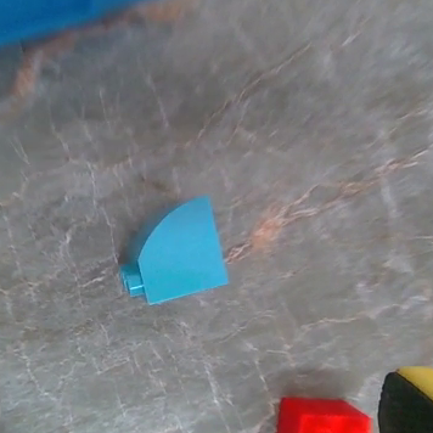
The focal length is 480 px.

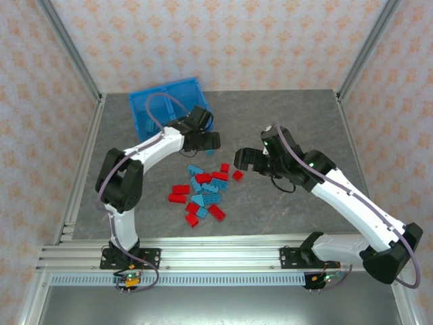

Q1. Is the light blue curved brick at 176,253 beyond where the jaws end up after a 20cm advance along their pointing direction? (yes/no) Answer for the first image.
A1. no

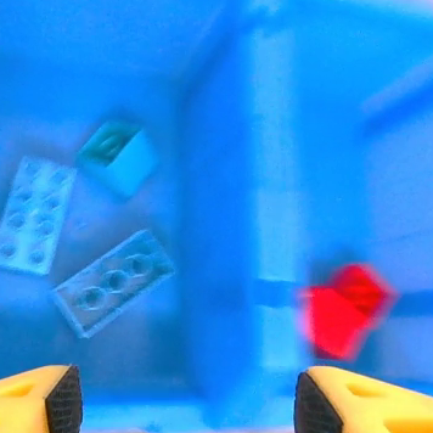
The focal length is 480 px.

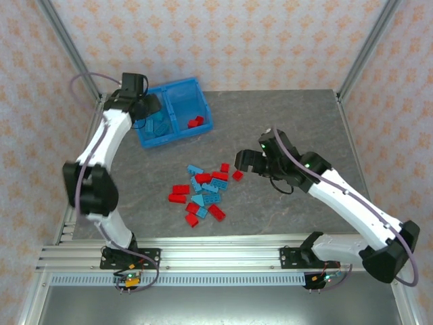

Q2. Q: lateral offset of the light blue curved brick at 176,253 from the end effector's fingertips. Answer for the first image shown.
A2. left by 0.4cm

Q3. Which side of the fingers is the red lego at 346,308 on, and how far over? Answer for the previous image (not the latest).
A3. right by 10.2cm

